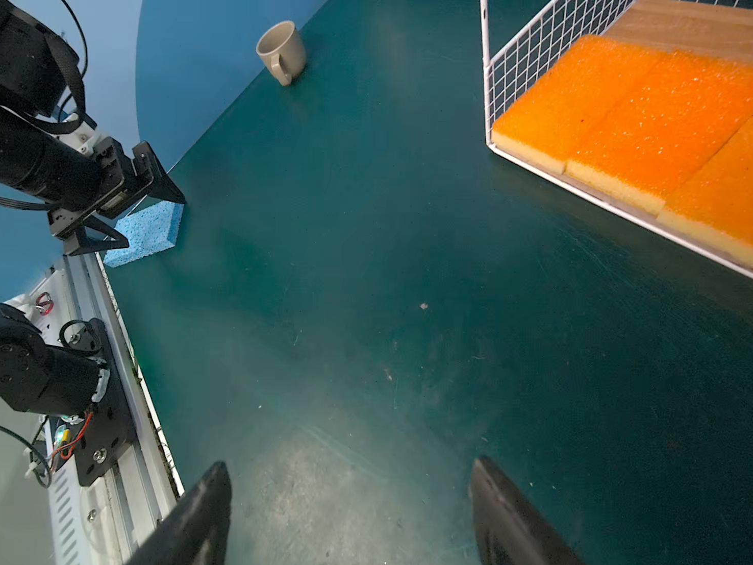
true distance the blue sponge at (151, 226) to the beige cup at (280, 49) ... 30.0cm
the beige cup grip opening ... 6.3cm
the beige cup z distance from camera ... 48.8cm
